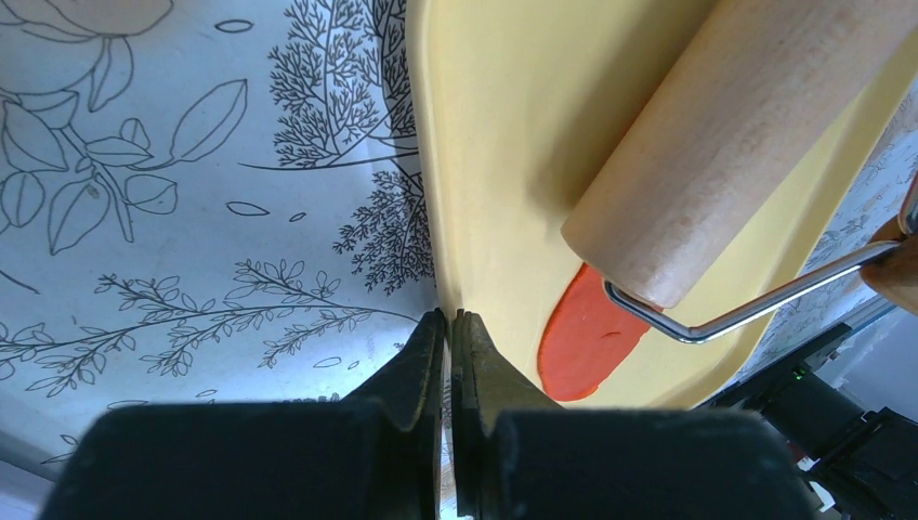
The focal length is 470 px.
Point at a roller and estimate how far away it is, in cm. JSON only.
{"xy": [782, 59], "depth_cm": 10.2}
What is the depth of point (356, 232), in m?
0.12
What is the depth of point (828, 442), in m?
0.40
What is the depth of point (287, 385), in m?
0.14
